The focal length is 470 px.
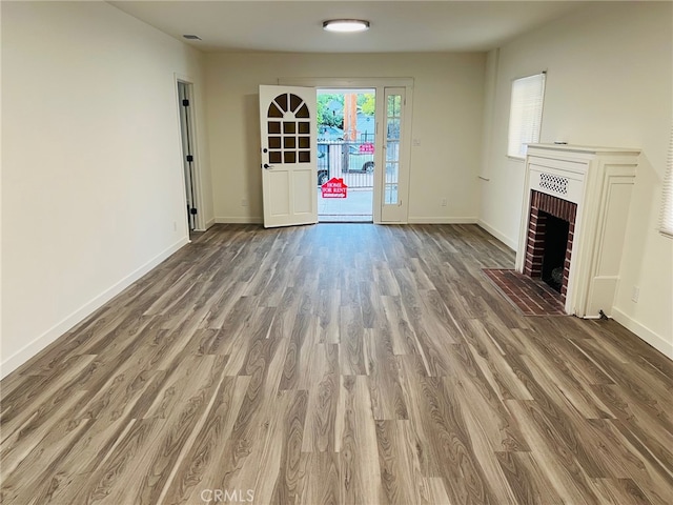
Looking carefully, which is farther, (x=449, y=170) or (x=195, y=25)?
(x=449, y=170)

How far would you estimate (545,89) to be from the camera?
4.96 m

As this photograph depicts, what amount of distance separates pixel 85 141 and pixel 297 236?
126 inches

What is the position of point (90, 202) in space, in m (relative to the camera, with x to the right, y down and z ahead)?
(-1.98, -0.40, 3.75)

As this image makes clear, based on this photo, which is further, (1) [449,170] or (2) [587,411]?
(1) [449,170]

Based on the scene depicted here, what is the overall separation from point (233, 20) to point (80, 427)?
12.7 feet

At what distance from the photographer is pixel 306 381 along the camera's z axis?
2752 millimetres

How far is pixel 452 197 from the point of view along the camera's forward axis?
727 centimetres

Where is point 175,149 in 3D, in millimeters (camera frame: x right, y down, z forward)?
(-1950, -1238, 5625)

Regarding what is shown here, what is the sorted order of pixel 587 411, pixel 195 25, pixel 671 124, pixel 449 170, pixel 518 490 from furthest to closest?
pixel 449 170 > pixel 195 25 > pixel 671 124 > pixel 587 411 > pixel 518 490

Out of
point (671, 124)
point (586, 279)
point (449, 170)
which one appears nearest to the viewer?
point (671, 124)

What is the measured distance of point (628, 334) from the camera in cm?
336

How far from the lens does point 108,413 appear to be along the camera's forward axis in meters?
2.42

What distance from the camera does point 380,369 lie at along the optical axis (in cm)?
288

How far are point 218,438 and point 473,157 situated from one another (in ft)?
19.8

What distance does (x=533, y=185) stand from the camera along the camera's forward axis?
4.46m

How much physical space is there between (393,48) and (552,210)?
11.3 ft

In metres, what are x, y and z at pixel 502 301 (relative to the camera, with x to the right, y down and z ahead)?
(1.43, 0.42, 4.03)

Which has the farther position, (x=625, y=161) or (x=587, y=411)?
(x=625, y=161)

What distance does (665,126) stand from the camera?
122 inches

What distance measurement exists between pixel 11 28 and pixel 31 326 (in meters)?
1.84

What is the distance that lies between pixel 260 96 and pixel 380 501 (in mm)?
5770

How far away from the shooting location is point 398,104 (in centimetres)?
693
